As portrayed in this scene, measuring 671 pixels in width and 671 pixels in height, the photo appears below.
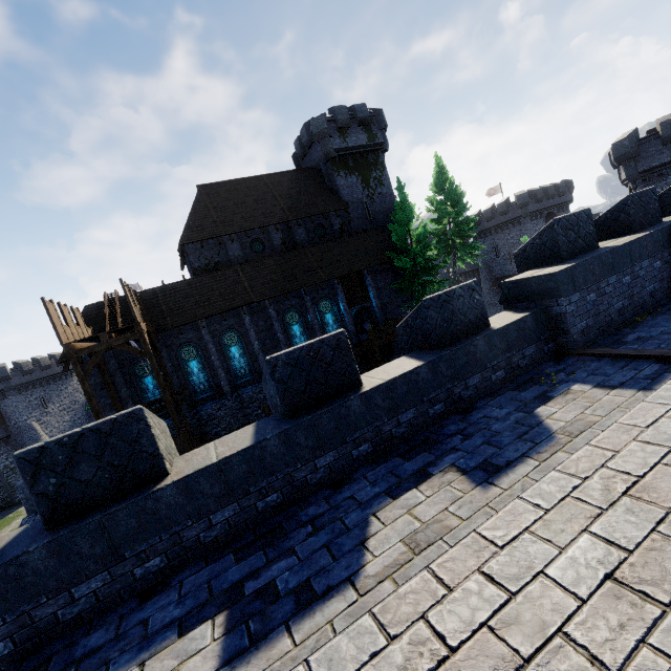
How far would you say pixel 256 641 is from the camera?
290 cm

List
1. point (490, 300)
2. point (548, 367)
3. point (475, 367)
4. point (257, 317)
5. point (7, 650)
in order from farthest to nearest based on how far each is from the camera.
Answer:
point (490, 300) → point (257, 317) → point (548, 367) → point (475, 367) → point (7, 650)

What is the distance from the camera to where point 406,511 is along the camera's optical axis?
152 inches

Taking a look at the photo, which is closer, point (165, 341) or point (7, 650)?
point (7, 650)

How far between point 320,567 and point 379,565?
63 cm

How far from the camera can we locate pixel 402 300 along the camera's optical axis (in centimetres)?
3073

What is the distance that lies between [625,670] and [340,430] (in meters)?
3.91

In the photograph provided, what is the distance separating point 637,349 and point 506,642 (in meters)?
6.34

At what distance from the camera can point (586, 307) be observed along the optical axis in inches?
267

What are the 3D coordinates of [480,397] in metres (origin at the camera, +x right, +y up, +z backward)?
(2.63, -1.13, -6.07)

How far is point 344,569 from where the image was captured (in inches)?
131

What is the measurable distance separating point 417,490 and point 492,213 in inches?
2151

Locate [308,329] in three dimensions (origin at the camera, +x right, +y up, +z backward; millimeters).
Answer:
(-2160, 466, -27109)

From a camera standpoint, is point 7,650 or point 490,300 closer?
point 7,650

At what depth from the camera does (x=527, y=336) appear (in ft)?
21.5

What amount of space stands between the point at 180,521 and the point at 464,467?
361cm

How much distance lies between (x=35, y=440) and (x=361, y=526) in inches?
2289

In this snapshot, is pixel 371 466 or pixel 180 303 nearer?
pixel 371 466

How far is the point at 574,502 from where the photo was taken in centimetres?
195

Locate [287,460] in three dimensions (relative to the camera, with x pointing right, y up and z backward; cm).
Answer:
(-66, -174, -466)

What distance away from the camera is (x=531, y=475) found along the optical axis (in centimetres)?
376

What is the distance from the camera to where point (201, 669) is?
110 inches

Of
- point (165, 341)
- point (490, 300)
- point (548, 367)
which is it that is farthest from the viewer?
point (490, 300)
